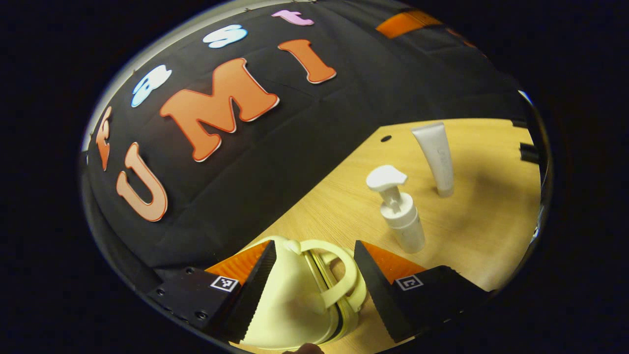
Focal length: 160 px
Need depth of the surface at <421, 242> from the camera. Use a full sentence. The surface at <421, 242> lies at roughly 8.2 inches from the camera.
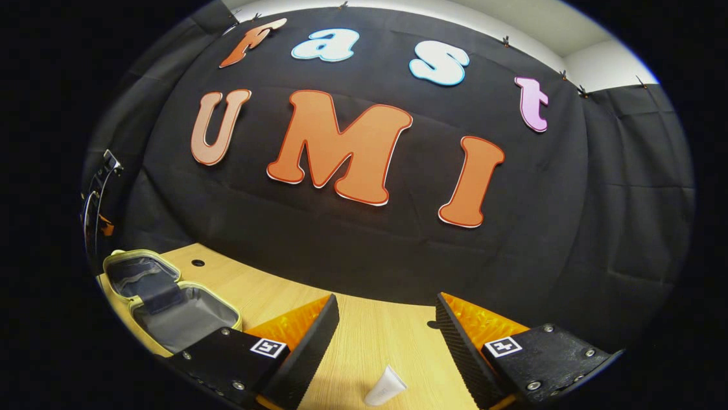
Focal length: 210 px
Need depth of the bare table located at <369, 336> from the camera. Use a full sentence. The bare table located at <369, 336> lies at roughly 18.3 inches from the camera.
